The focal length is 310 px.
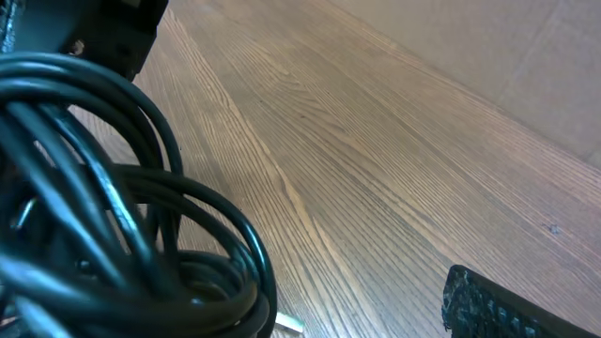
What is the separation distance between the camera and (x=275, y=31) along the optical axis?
0.690 metres

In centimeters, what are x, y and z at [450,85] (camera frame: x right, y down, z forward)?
(27.3, -14.7, 54.3)

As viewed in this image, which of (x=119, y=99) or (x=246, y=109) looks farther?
(x=246, y=109)

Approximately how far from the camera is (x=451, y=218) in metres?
0.362

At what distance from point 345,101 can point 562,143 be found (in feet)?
1.062

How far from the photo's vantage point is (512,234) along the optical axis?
0.348 metres

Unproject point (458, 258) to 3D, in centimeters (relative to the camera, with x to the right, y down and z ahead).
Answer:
(17.4, 9.9, 32.8)

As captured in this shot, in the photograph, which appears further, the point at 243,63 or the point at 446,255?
the point at 243,63

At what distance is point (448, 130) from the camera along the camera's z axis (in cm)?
46.5

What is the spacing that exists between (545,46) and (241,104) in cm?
45.1

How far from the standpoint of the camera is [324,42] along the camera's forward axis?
2.144 feet

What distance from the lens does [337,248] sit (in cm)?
33.7

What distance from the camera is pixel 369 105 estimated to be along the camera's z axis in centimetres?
50.5

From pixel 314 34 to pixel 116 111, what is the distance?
660 mm

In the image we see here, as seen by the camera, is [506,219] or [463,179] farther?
[463,179]

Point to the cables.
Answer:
(114, 236)

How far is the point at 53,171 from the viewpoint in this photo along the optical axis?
0.225 feet

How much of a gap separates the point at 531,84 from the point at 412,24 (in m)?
0.249
